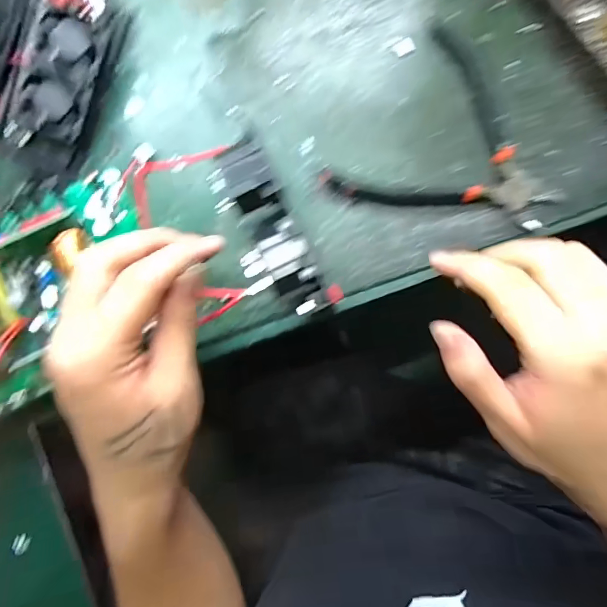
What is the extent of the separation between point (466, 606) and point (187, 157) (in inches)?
13.93

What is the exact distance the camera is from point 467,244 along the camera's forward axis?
0.933 feet

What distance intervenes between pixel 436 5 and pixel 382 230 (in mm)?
158

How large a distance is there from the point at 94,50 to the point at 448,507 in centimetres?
45.0

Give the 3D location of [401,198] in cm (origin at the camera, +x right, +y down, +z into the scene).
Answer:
(6.7, -7.2, 28.8)

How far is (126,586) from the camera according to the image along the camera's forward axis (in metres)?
0.241

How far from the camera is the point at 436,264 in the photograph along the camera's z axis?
0.776 ft

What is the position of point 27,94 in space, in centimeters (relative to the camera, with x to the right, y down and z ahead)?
(-18.9, -14.2, 27.3)

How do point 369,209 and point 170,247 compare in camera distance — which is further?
point 369,209

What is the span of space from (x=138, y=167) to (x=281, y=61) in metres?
0.130

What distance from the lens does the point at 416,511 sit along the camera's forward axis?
0.346 meters

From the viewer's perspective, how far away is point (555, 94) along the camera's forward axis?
281mm

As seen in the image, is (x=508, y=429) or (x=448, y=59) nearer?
(x=508, y=429)

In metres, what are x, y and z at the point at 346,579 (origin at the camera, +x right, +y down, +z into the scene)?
(0.029, 0.190, 0.274)

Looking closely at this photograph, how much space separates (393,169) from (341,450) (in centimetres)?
30.2

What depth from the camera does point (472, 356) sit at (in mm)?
205

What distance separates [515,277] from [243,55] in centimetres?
24.7

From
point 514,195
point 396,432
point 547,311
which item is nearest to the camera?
point 547,311

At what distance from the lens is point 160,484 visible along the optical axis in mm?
202

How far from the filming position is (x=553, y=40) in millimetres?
277

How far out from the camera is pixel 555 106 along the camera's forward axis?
28.2cm

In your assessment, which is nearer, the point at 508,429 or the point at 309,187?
the point at 508,429

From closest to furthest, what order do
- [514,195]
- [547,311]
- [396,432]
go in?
[547,311] < [514,195] < [396,432]
